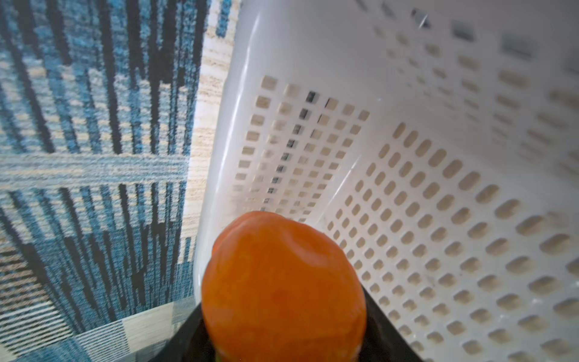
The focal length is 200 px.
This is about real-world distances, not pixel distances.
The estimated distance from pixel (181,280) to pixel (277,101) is 39.2 centimeters.
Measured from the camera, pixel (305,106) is 12.9 centimeters away.
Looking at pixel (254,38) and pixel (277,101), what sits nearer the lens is pixel (254,38).
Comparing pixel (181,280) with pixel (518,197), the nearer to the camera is pixel (518,197).
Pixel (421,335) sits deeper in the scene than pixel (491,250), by 3.1 centimeters.
